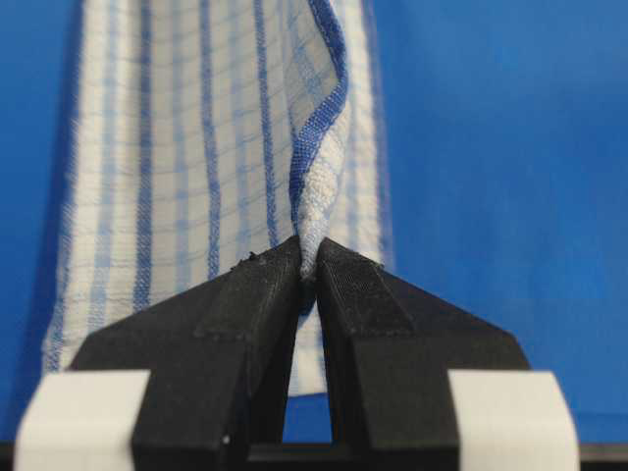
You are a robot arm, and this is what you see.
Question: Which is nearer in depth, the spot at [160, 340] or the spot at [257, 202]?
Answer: The spot at [160, 340]

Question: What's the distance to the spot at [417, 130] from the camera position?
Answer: 28.7 cm

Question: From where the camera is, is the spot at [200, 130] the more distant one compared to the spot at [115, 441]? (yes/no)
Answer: Yes

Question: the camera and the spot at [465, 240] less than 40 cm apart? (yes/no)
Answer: Yes

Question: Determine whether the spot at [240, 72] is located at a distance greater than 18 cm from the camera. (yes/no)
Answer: Yes

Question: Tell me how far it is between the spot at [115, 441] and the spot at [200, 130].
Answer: 20.7 cm

